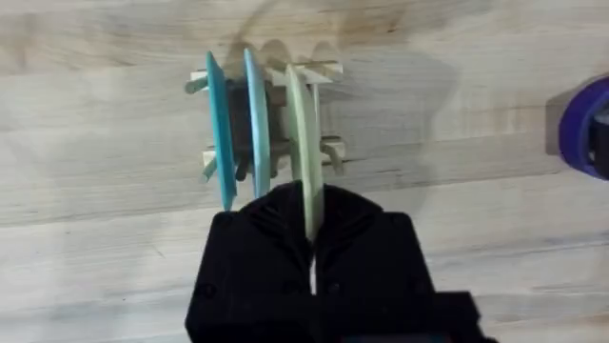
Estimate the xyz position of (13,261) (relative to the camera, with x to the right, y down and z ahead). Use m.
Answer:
(-0.291, 0.094, 0.342)

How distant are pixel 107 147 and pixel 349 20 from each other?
0.796 ft

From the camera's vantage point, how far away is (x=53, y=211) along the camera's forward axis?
330mm

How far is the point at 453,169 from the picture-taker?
345 millimetres

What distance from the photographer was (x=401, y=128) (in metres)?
0.33

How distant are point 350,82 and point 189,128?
15.0cm

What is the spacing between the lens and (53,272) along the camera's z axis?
0.35m

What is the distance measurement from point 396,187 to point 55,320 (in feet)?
1.25

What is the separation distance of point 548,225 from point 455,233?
103 millimetres

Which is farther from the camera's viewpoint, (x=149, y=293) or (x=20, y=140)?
(x=149, y=293)

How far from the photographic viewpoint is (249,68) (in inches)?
8.45

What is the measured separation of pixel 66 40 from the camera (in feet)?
0.94

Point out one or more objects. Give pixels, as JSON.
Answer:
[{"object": "dish rack", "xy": [324, 147]}, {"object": "yellow-green plate", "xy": [302, 143]}]

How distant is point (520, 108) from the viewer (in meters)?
0.33

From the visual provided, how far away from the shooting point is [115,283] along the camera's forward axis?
358 millimetres

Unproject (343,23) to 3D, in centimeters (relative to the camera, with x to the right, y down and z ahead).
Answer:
(3.0, -12.2, 29.7)

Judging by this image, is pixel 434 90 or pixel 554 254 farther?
pixel 554 254
